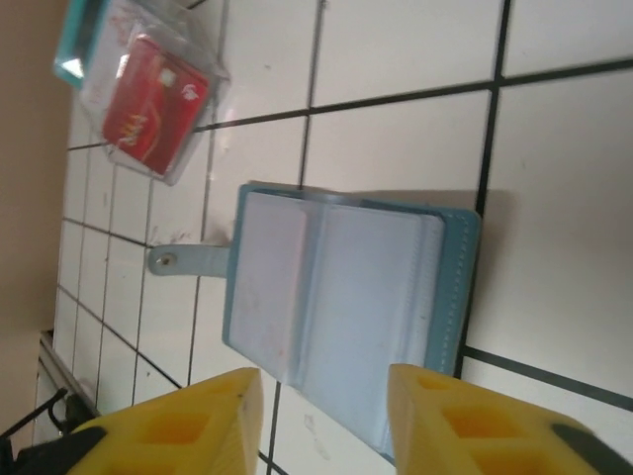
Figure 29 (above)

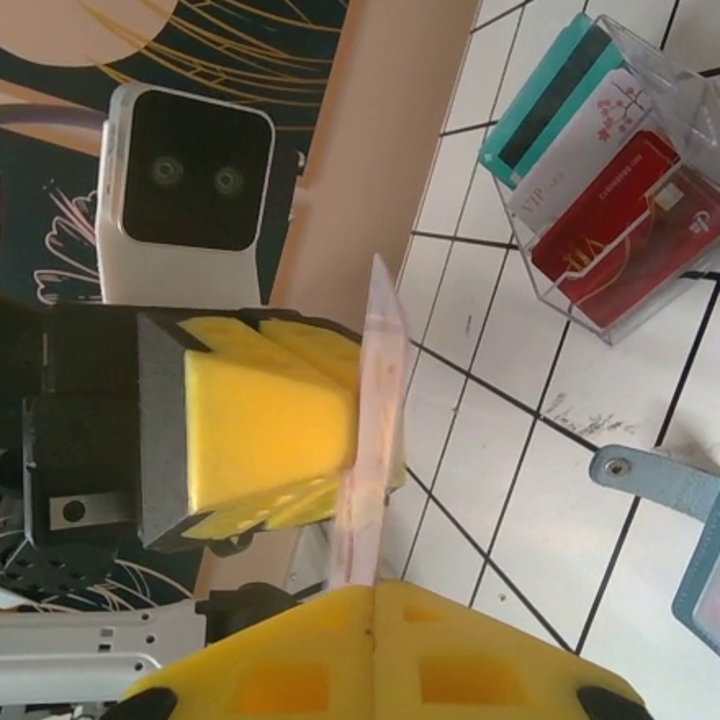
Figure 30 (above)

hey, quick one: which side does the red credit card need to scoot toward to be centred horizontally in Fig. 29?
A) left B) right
B) right
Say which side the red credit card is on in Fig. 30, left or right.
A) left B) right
B) right
